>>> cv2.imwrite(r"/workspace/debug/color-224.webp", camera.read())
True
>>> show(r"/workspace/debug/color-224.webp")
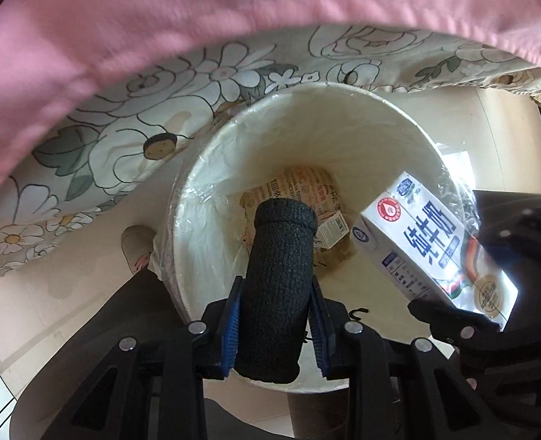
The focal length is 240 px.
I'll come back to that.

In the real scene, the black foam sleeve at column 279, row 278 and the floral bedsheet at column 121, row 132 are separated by 11.1 cm, point to point.
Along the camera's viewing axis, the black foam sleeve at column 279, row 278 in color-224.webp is 9.8 cm out.
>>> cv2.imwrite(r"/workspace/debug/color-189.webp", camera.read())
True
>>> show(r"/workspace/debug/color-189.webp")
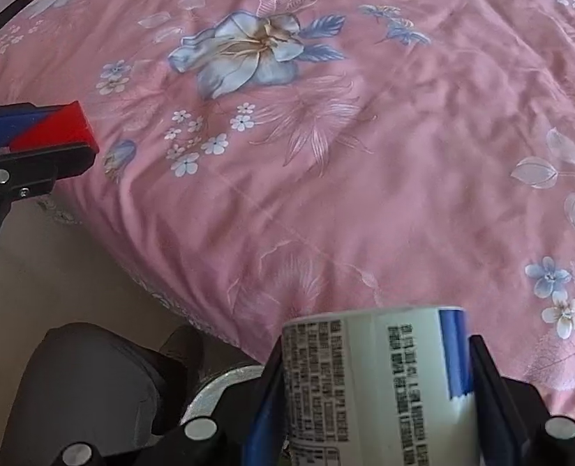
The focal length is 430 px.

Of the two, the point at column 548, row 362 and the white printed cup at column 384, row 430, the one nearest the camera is the white printed cup at column 384, row 430.
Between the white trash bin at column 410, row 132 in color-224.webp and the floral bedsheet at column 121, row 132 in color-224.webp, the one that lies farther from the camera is the white trash bin.
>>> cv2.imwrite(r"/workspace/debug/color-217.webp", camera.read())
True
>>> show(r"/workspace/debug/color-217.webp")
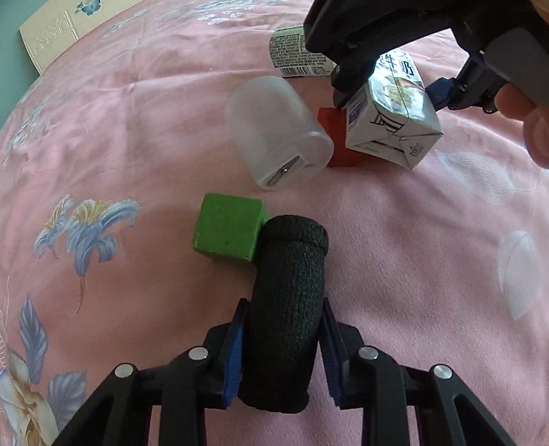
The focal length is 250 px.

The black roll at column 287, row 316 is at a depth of 9.2 cm.
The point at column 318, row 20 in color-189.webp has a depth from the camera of 57.5 cm.
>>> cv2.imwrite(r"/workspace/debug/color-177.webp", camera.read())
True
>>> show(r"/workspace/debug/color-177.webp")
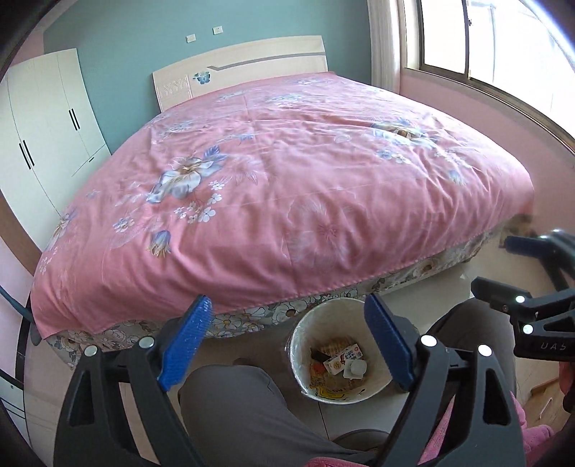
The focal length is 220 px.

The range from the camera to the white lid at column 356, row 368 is 55.4 cm.
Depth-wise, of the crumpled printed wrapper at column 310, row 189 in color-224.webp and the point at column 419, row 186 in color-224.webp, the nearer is the point at column 419, row 186 in color-224.webp.
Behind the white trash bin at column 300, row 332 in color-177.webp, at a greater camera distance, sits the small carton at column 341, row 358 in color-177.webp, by 10.5 cm.
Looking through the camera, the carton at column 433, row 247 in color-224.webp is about 10.6 cm away.
